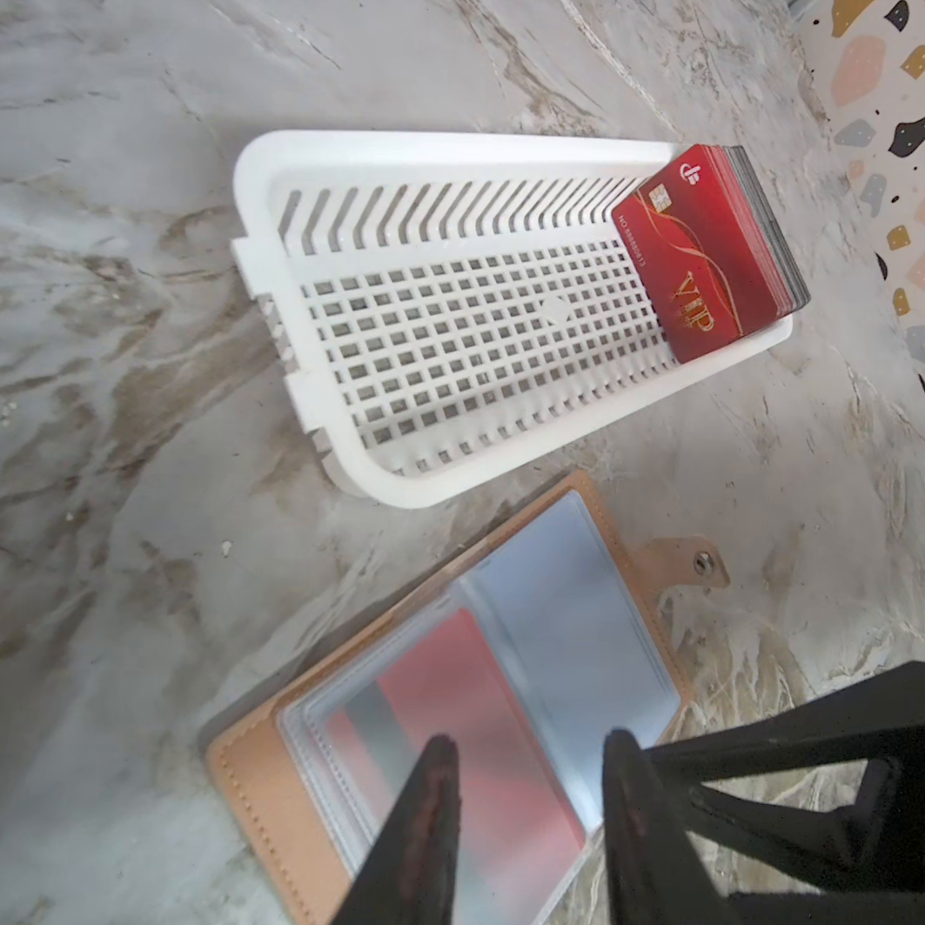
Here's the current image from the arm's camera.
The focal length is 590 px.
Which is farther out, the white slotted basket at pixel (x=439, y=275) or the red VIP credit card at pixel (x=694, y=221)? Tell me briefly. -> The red VIP credit card, by depth.
What's the actual width across the red VIP credit card at pixel (x=694, y=221)? [cm] Tell me briefly. -> It measures about 7 cm.
